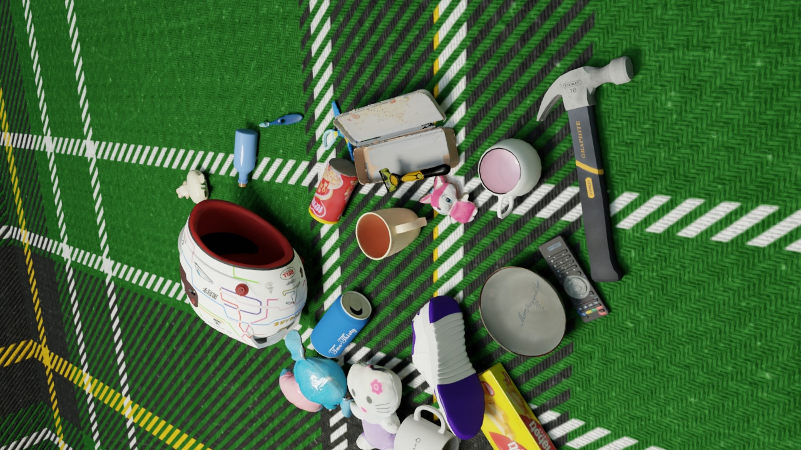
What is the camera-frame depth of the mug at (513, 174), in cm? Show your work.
Edge pixels: (484, 153), (511, 212)
True size parallel to the image plane ≈ 10.1 cm
Apparent size = √((511 - 484)² + (212 - 153)²) = 65 px
Focal length ≈ 570 px
Distance = focal length · true size / apparent size = 570 · 10.1 / 65 = 88.6 cm
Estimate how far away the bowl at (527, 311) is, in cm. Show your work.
Edge pixels: (522, 267), (522, 356)
True size parallel to the image plane ≈ 14.3 cm
Apparent size = 356 - 267 = 89 px
Distance = focal length · true size / apparent size = 570 · 14.3 / 89 = 91.6 cm
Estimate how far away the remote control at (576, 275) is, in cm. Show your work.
Edge pixels: (549, 240), (597, 318)
True size parallel to the image plane ≈ 14.1 cm
Apparent size = √((597 - 549)² + (318 - 240)²) = 92 px
Distance = focal length · true size / apparent size = 570 · 14.1 / 92 = 87.4 cm
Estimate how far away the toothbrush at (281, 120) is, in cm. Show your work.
Edge pixels: (259, 126), (303, 116)
True size parallel to the image plane ≈ 9.7 cm
Apparent size = √((303 - 259)² + (126 - 116)²) = 45 px
Distance = focal length · true size / apparent size = 570 · 9.7 / 45 = 122.9 cm
